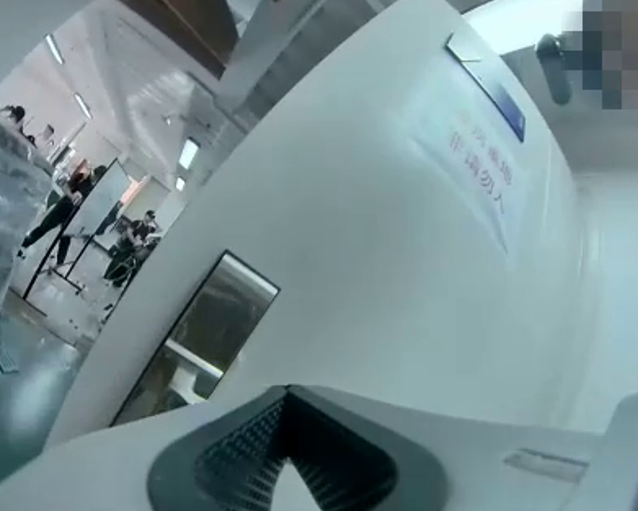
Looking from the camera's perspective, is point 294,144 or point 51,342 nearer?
point 294,144

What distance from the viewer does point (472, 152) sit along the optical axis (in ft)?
1.29

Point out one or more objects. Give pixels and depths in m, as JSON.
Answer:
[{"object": "lock plate", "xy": [211, 328], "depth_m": 0.215}]

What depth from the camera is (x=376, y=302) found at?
292 millimetres

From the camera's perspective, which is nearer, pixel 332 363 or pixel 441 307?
pixel 332 363

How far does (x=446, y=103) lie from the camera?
0.38m

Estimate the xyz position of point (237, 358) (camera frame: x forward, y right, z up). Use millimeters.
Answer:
(226, -80, -105)

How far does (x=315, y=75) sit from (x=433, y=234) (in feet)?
0.86

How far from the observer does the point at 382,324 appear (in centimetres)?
29.4

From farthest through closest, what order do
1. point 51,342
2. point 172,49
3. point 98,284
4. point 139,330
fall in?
1. point 98,284
2. point 172,49
3. point 51,342
4. point 139,330

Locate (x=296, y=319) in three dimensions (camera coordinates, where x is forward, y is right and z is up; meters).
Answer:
(0.254, -0.023, -0.067)

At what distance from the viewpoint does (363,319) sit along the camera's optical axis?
284 millimetres

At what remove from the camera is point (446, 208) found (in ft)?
1.15

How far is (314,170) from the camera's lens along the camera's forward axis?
0.28 metres

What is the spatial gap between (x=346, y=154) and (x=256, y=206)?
131 millimetres

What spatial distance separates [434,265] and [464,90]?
1.199 ft

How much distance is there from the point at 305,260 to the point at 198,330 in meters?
0.13

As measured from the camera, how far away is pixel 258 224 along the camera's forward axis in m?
0.25
